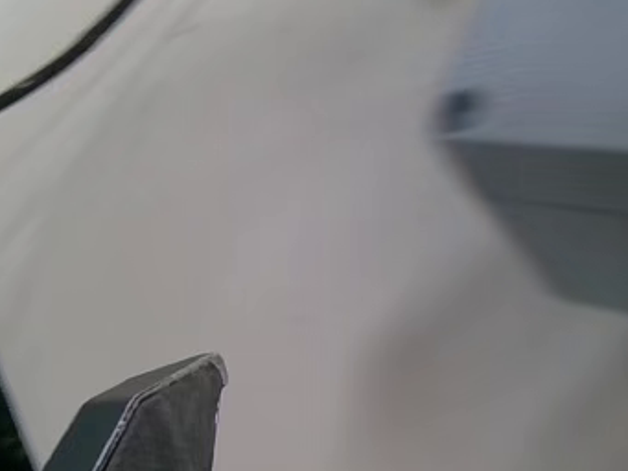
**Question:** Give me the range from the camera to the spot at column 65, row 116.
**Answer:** Approx. 0.285 m.

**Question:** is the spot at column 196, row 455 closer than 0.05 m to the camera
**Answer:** No.

